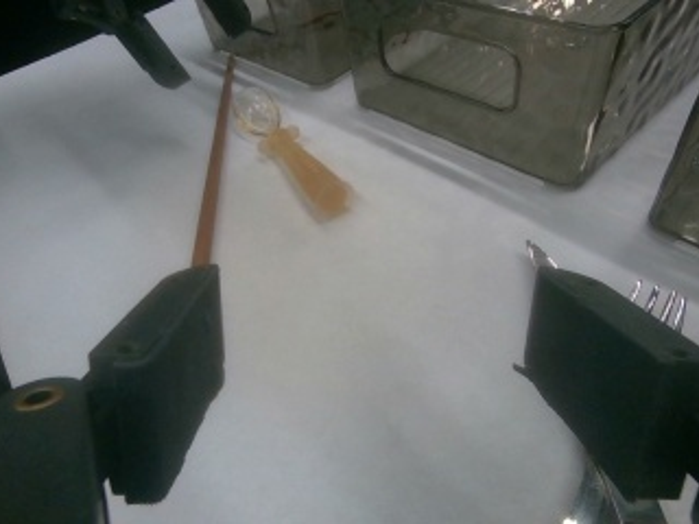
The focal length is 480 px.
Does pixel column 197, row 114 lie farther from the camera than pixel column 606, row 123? Yes
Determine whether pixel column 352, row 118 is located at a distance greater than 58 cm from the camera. No
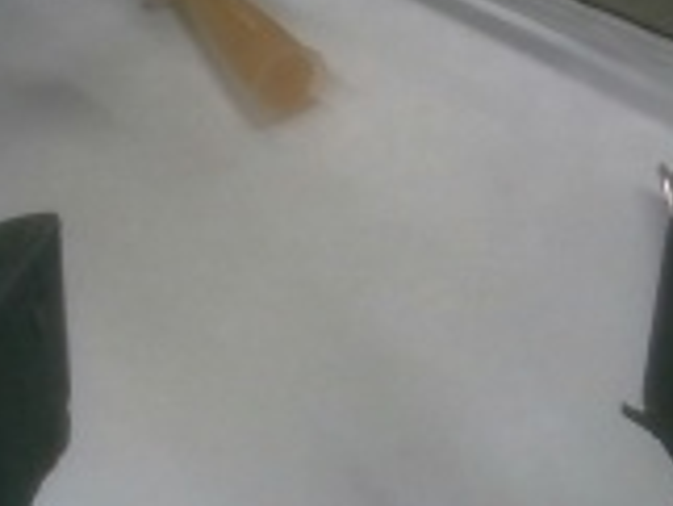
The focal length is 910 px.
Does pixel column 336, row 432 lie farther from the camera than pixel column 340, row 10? No
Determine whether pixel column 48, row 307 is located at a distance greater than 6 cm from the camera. Yes
